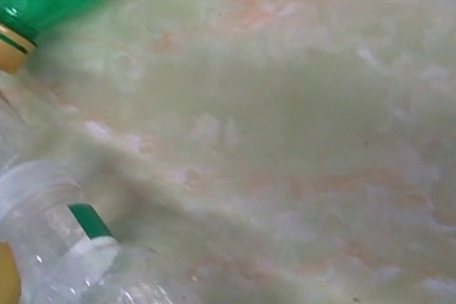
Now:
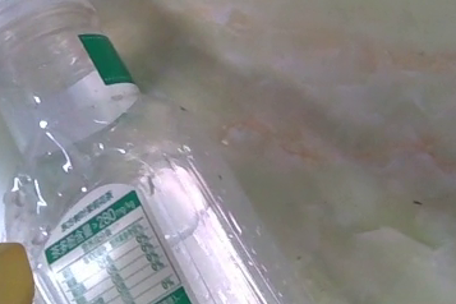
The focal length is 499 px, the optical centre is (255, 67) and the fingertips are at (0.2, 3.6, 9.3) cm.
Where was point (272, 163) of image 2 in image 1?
[234, 289]
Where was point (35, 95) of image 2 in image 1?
[37, 255]
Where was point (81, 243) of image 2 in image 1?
out of view
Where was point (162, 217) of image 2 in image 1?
out of view
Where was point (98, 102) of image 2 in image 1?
[85, 253]
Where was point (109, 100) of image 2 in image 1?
[93, 250]
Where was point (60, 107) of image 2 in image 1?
[56, 262]
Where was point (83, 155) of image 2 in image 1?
[75, 294]
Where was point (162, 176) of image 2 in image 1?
[135, 298]
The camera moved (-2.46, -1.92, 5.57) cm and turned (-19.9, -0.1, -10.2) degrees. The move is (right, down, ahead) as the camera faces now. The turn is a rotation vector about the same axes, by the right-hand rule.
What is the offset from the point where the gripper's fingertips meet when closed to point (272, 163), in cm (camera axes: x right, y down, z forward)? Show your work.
Match in image 1: (234, 289)
Lens distortion: small
Without the rotation = (234, 289) rotated by (19.9, 0.1, 10.2) degrees = (216, 97)
Parallax in y = 97 − 163 = -66 px
Pixels from centre = 97 − 67 = 30 px
Depth = (focal length × move down − pixels from centre × move ahead) / parallax = (499 × (-1.92) − 30 × 5.57) / (-66) = (-958.08 − 167.1) / (-66) = -1125.18 / (-66) = 17.0 cm
Right of the camera = (x − centre x) × depth / focal length = (272 − 255) × 17.0 / 499 = 0.6 cm
Down from the camera = (y − centre y) × depth / focal length = (163 − 67) × 17.0 / 499 = 3.3 cm
From the fingertips = (right, down, depth) − fingertips = (0.6, 3.3, 17.0) − (0.2, 3.6, 9.3) = (0.4, -0.3, 7.7) cm
Would closing now pinch that exact spot? no
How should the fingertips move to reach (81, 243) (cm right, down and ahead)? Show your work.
Match in image 1: out of view, so can't triangulate
Depth by eye ≈ 12.3 cm
Right of the camera = (x − centre x) × depth / focal length = (81 − 255) × 12.3 / 499 = -4.3 cm
Down from the camera = (y − centre y) × depth / focal length = (243 − 67) × 12.3 / 499 = 4.3 cm
From the fingertips = (right, down, depth) − fingertips = (-4.3, 4.3, 12.3) − (0.2, 3.6, 9.3) = (-4.5, 0.7, 3.0) cm
Would closing now pinch that exact spot? no
